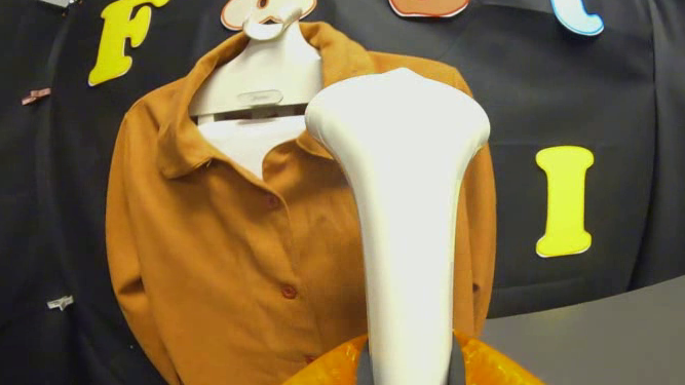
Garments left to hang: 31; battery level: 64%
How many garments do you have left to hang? I have 31 garments left to hang.
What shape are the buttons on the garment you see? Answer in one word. Round
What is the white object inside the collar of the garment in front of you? It is a clothes hanger.
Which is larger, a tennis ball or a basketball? A basketball is larger than a tennis ball.
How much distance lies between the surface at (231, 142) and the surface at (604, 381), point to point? Approximately 49.9 cm
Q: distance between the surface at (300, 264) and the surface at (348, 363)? Approximately 21.0 cm
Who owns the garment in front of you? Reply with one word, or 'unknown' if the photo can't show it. Unknown
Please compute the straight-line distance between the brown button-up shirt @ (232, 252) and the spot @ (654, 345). Approximately 52.7 cm
